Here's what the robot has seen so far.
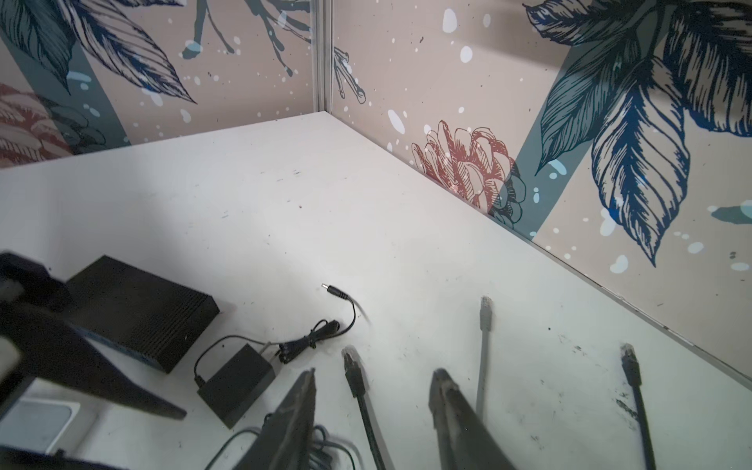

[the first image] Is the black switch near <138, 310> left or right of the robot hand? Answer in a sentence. To grasp the black switch near <138, 310>, the jaws have to slide left.
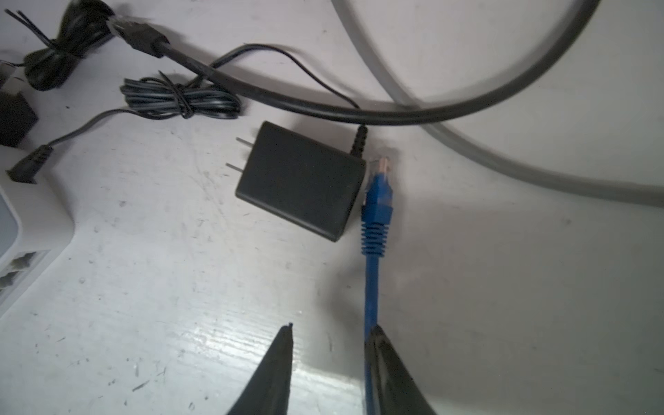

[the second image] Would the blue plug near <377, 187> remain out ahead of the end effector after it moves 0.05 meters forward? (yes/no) No.
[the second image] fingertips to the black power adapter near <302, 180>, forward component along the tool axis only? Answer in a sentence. The approach depth from the fingertips to the black power adapter near <302, 180> is about 0.031 meters.
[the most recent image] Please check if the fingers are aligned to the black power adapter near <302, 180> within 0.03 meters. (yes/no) No.
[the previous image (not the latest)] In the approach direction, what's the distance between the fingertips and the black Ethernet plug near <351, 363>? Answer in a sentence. Along where the gripper points, the separation between its tips and the black Ethernet plug near <351, 363> is 0.114 meters.
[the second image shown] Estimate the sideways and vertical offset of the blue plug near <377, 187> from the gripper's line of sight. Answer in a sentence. To center the blue plug near <377, 187> on the tool axis, the gripper moves 0.023 meters to the right and 0.046 meters up.
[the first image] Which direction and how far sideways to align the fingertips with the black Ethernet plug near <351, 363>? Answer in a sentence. The lateral offset of the black Ethernet plug near <351, 363> from the gripper fingertips is 0.021 meters to the left.
